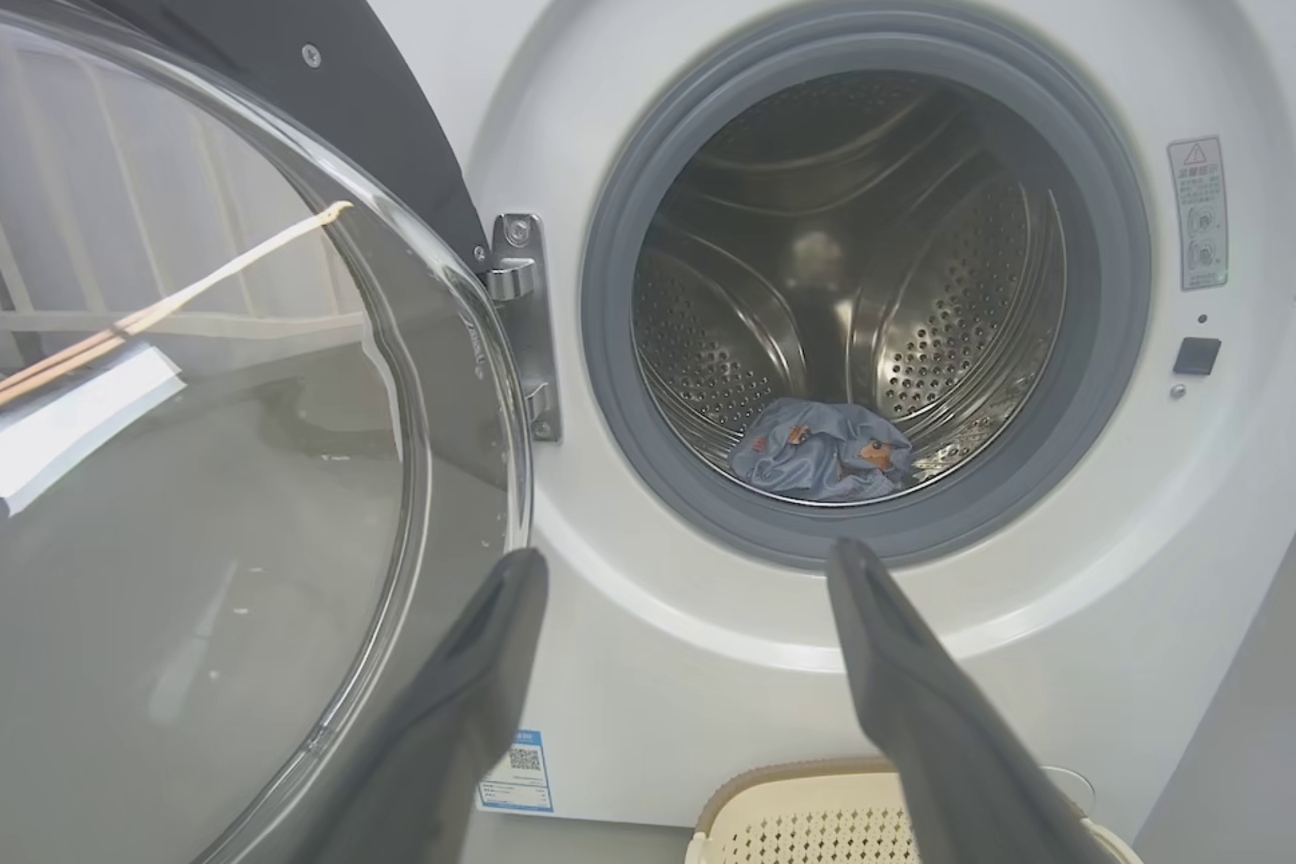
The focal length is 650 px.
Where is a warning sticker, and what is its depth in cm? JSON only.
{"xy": [1199, 210], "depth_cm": 33.8}
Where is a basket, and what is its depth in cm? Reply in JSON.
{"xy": [784, 848], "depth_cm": 49.2}
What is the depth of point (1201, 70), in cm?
30.9
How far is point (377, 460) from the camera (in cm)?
27.6
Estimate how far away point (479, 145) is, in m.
0.336
